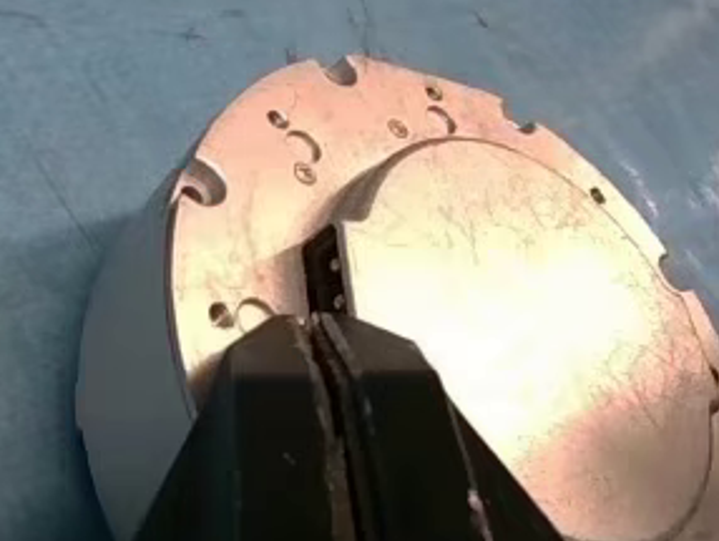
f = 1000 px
* **the surface at (385, 262) observed depth:** 113 mm
* **camera proximity the surface at (702, 366) vs the surface at (139, 36):** the surface at (702, 366)
* **depth reading for the surface at (56, 129):** 149 mm
* **straight-line distance the surface at (448, 429) to the surface at (56, 129):** 96 mm
* **the surface at (521, 61) vs the surface at (305, 444) farther:** the surface at (521, 61)
* **estimated depth of the surface at (448, 429):** 77 mm
